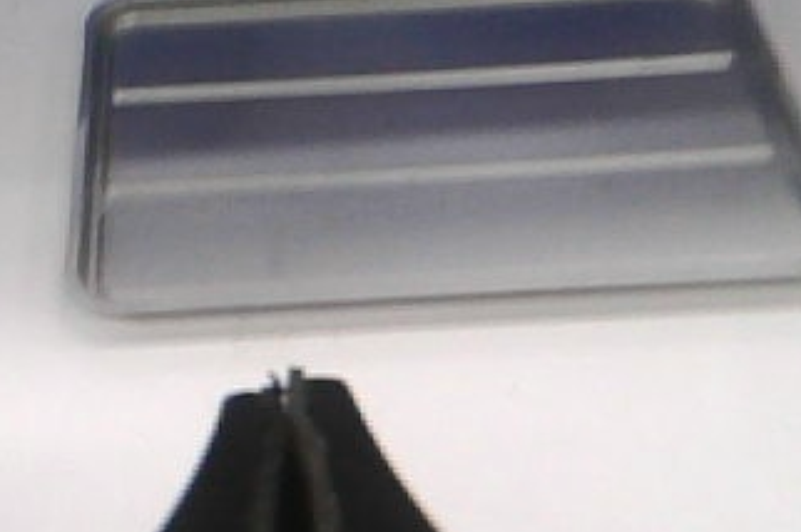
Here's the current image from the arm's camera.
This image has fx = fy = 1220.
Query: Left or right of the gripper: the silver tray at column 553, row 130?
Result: right
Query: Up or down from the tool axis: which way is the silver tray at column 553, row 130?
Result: down
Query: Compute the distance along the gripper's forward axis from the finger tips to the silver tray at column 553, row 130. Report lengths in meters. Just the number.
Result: 0.286
